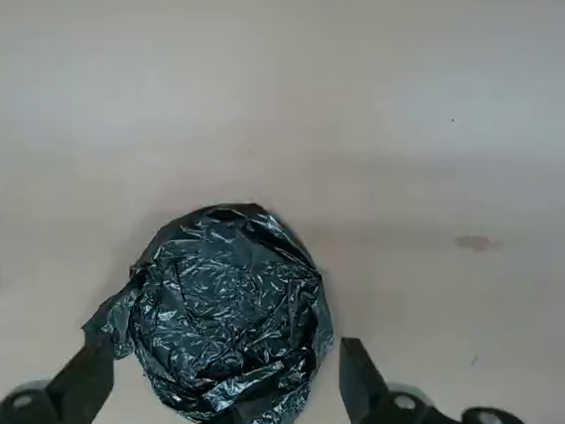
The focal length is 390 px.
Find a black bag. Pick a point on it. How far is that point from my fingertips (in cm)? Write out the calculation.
Where the fingertips would meet: pixel (228, 344), depth: about 15.6 cm
Black bag: pixel (221, 312), depth: about 61.9 cm
Forward = object depth - fingertip depth = 61.9 - 15.6 = 46.3 cm
Right of the fingertips: about -3.5 cm
Down from the fingertips: about 9.9 cm
Distance = sqrt(forward^2 + right^2 + down^2) = sqrt(46.3^2 + (-3.5)^2 + 9.9^2) = 47.5 cm
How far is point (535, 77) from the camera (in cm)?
53.3
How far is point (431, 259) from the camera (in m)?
0.597
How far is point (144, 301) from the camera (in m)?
0.609
